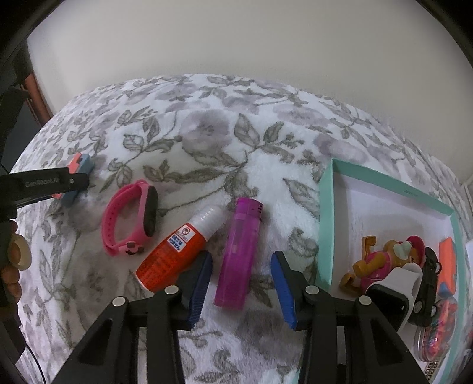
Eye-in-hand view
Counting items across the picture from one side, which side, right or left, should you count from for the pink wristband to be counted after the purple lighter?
Right
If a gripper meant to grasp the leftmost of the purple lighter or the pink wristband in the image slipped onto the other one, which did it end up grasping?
The purple lighter
